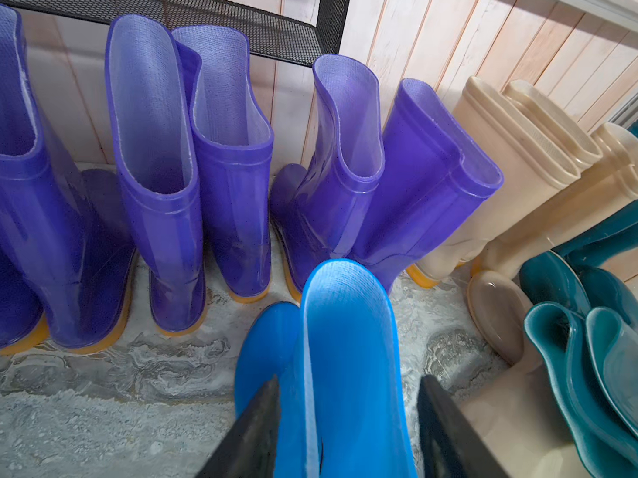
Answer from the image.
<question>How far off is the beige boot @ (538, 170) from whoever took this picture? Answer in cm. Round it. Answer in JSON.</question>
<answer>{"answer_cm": 30}</answer>
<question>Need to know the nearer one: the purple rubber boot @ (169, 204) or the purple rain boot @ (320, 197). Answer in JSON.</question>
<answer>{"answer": "purple rubber boot"}</answer>
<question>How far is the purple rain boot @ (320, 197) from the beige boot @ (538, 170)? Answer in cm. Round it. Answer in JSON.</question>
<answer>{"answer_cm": 22}</answer>
